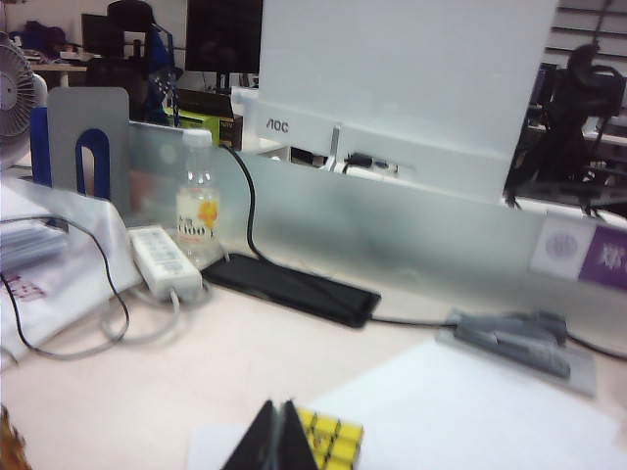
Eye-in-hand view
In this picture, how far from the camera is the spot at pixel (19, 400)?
40.1 cm.

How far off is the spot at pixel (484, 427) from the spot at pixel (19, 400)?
43.3 cm.

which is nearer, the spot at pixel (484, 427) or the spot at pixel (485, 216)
The spot at pixel (484, 427).

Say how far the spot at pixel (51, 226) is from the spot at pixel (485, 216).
56.9 cm.

